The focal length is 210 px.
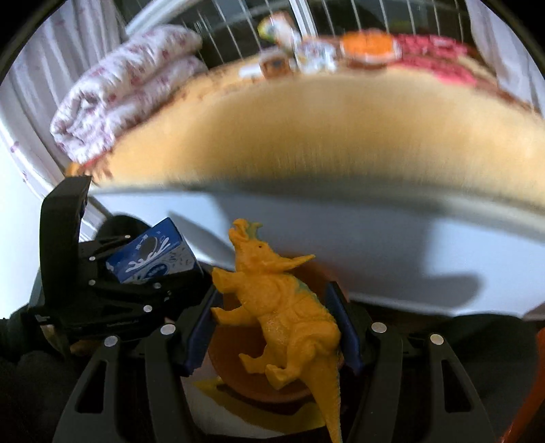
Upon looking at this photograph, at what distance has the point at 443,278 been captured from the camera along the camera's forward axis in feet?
0.815

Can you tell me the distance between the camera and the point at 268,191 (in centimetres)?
19.3

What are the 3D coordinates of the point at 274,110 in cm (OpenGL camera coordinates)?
(0.0, 10.3, -15.0)

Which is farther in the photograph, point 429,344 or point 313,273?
point 313,273

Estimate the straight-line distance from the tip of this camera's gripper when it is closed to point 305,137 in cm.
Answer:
10.7

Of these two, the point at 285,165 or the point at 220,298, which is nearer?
the point at 220,298

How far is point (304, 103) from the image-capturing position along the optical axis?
0.142 m

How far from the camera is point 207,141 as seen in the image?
17.4cm

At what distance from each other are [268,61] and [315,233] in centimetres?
29.7

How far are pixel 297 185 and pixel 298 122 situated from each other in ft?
0.168

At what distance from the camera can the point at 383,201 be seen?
0.508 ft

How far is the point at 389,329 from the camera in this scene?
0.242 feet

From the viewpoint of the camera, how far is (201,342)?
0.265 ft

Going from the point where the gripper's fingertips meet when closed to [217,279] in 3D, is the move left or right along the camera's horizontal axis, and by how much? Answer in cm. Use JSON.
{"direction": "left", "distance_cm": 3.0}

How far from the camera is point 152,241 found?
16.5cm

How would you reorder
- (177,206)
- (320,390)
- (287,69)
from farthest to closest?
(177,206) > (287,69) > (320,390)

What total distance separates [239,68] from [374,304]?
2.431ft

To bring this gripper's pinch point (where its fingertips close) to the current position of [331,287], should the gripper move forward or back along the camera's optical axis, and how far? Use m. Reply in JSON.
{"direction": "back", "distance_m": 0.020}

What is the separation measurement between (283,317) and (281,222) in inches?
8.32

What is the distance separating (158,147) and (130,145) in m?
0.126

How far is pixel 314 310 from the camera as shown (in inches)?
3.60

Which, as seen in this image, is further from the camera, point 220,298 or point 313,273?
point 313,273

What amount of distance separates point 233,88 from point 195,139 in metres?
0.240

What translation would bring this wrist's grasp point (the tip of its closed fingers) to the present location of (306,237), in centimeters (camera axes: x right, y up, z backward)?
(4.6, 3.4, -17.6)

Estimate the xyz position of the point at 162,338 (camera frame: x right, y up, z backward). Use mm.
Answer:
(-46, -42, -69)

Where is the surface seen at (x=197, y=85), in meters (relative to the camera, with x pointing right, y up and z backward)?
(-0.224, 0.439, -0.461)

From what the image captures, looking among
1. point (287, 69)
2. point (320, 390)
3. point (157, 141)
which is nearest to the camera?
point (320, 390)
